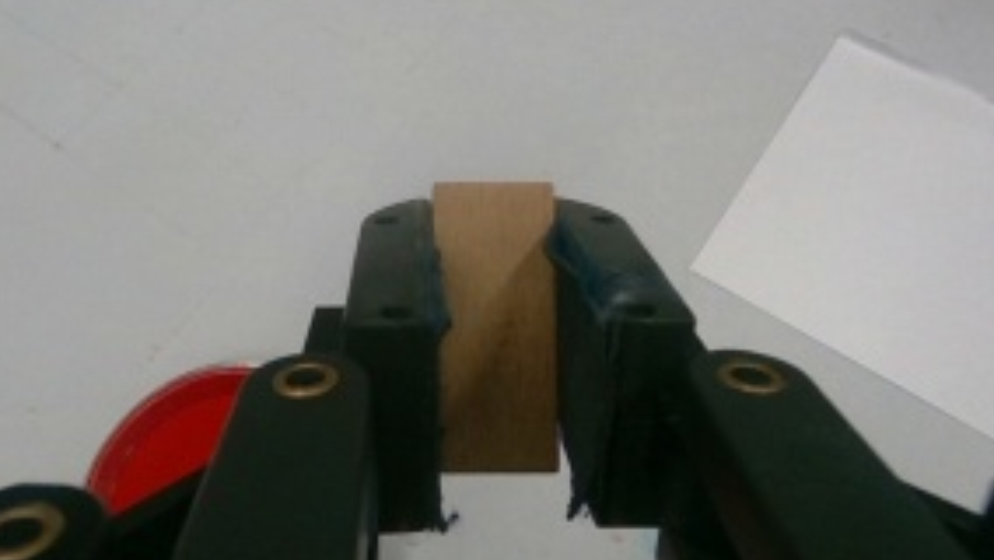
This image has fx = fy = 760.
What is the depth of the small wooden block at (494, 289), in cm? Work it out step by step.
Real size ≈ 3.9 cm
Endpoints: (493, 183), (497, 470)
Size in pixels = √((497 − 493)² + (470 − 183)²) = 287 px
Distance from the camera = focal length × real size / size in pixels = 760 × 3.9 / 287 = 10.3 cm
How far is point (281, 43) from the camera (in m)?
0.270
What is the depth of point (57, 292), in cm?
23.8
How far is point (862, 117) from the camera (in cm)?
24.2
